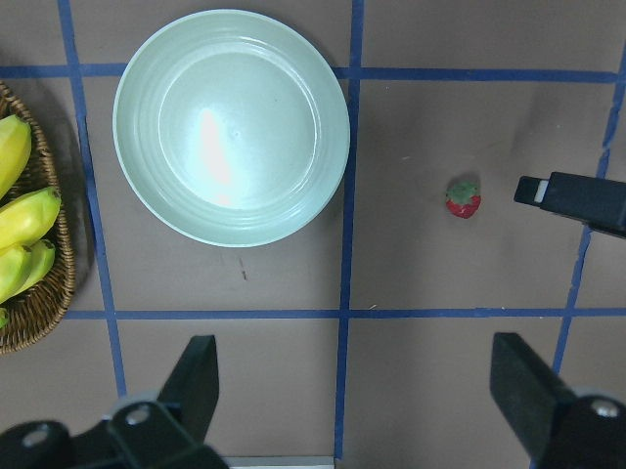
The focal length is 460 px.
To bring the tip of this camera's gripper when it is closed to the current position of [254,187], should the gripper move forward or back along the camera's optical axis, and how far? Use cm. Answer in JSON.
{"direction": "forward", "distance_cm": 25.8}

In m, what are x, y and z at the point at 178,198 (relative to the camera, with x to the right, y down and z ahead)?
(-0.128, -0.031, 0.411)

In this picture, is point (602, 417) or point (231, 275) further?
point (231, 275)

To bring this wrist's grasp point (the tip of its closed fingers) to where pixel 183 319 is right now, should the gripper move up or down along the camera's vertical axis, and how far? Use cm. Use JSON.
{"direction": "down", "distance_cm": 4.9}

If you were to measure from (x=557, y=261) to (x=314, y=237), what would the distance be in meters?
0.25

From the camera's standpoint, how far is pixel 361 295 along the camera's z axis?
0.47 meters

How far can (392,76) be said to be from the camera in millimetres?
396

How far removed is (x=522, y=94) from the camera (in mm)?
406

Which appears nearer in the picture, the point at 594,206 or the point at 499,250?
the point at 594,206

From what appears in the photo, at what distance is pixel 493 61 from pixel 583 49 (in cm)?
7.9

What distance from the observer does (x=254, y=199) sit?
1.378 ft

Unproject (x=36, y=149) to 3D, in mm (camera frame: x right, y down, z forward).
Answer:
(-230, -68, 369)

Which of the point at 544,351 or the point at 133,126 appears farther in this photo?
the point at 544,351

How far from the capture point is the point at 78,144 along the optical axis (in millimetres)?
406

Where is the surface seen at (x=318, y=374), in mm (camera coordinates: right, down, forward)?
(-3, 154, 497)

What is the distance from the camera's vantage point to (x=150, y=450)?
0.279 feet

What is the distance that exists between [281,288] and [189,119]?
18.3 centimetres

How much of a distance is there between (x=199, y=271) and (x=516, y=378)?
369 mm

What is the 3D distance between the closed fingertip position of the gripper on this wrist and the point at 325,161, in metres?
0.26

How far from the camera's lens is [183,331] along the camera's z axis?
47.3cm

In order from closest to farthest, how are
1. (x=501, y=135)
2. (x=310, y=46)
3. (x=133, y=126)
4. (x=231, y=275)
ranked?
(x=310, y=46), (x=133, y=126), (x=501, y=135), (x=231, y=275)

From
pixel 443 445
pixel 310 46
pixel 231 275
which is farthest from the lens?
pixel 443 445

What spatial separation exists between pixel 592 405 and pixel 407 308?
0.38 m

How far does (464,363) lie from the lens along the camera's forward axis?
49.9 cm

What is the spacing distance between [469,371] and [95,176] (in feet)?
1.41

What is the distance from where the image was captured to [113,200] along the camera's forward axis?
1.391 ft

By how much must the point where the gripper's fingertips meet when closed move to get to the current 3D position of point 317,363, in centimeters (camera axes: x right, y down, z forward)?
(-1.5, 10.2, 33.3)
